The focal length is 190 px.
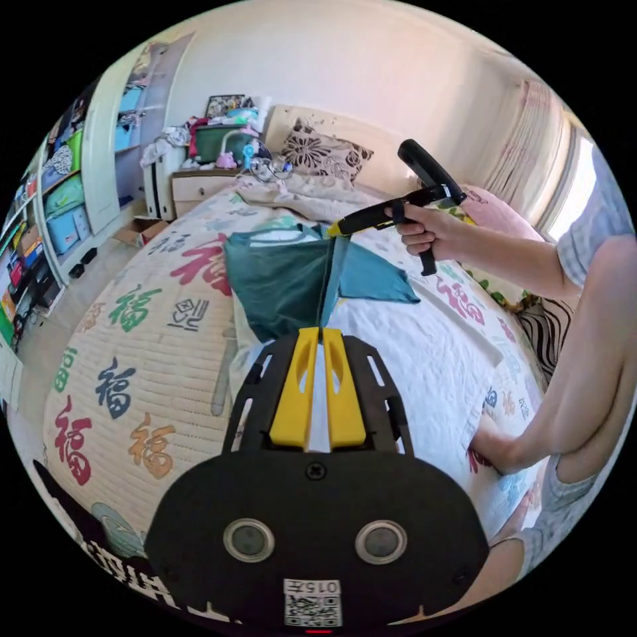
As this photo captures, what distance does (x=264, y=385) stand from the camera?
7.9 centimetres

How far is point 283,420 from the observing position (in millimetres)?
66

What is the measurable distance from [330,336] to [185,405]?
0.551ft

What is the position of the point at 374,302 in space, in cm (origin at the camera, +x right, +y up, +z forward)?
(9.6, 3.9, 32.7)

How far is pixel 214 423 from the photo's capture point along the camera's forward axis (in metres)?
0.15

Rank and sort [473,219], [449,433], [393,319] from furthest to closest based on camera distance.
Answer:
[473,219], [393,319], [449,433]

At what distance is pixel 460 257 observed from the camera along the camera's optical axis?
19.6 centimetres

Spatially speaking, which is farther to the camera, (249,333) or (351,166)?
(351,166)

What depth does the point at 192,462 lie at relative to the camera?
11.8 cm

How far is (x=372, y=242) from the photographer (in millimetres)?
534

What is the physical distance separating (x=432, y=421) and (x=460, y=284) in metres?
0.55

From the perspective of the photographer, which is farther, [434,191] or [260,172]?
[260,172]

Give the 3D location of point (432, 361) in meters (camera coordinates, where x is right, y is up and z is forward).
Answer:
(0.182, -0.062, 0.270)

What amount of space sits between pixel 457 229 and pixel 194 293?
0.38 meters

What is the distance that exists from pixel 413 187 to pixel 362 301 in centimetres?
157.3

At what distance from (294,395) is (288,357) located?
24 mm

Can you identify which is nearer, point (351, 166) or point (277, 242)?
point (277, 242)

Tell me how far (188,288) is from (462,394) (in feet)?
1.63

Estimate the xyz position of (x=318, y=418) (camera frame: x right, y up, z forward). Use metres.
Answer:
(-0.003, -0.101, 0.185)

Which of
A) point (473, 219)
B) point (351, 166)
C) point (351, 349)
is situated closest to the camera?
point (351, 349)

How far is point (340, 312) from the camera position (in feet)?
0.96

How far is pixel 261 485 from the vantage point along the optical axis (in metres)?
0.04

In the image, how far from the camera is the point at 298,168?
0.88 meters
